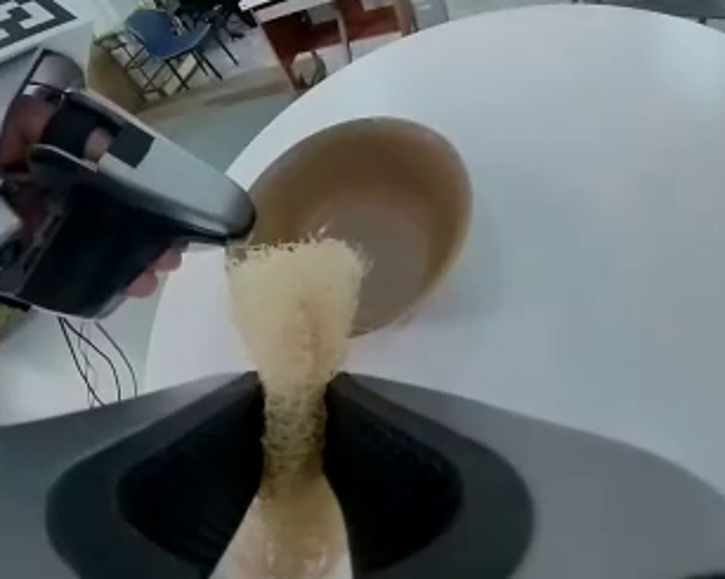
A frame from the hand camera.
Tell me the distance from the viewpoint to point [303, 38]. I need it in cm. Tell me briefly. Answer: Relative to the camera, point [303, 38] sits at a depth of 137.4 cm.
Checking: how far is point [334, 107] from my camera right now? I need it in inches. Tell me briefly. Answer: From where the picture was taken, point [334, 107] is about 10.9 in away.
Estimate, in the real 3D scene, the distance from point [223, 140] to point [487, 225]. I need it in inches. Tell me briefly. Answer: distance from point [223, 140] to point [487, 225] is roughly 70.9 in
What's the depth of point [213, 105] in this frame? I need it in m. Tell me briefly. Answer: The camera is separated from point [213, 105] by 1.853 m.
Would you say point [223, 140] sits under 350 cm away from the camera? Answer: Yes.
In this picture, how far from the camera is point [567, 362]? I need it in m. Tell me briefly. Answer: Point [567, 362] is at a depth of 0.155 m.
